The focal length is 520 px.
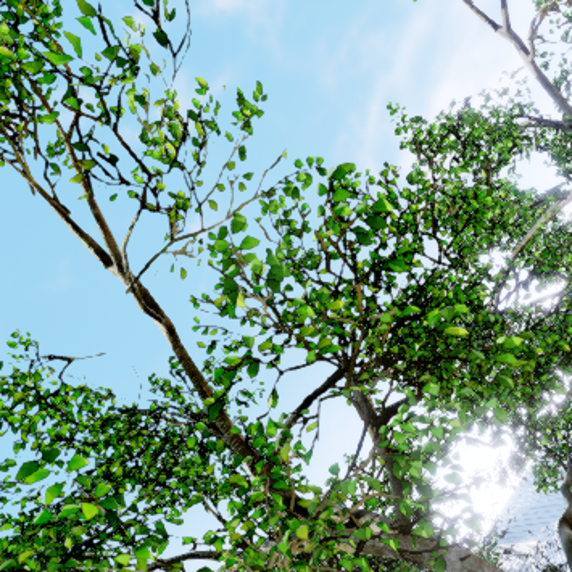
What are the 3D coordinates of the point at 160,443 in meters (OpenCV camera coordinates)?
(-2.03, 2.64, 8.51)

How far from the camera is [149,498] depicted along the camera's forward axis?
600cm

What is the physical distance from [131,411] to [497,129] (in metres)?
10.9

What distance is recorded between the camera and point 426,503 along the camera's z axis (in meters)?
3.80

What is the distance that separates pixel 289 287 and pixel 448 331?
3.65 meters

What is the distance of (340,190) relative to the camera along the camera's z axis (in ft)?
10.7

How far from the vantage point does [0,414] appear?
6.34 meters

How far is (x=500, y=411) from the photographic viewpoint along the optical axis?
3.29 m

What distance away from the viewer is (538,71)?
1236 cm

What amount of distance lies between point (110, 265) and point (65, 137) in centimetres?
173

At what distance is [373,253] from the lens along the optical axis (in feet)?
23.3

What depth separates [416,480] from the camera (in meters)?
3.57

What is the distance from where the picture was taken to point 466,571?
5597mm

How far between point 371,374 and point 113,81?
5764 millimetres

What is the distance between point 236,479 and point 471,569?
371cm

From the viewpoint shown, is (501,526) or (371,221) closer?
(371,221)

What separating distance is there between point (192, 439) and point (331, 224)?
374 centimetres

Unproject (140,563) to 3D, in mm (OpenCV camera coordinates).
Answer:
(-668, 1300, 2360)

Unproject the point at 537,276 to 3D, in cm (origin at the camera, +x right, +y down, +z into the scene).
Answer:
(384, -13, 754)
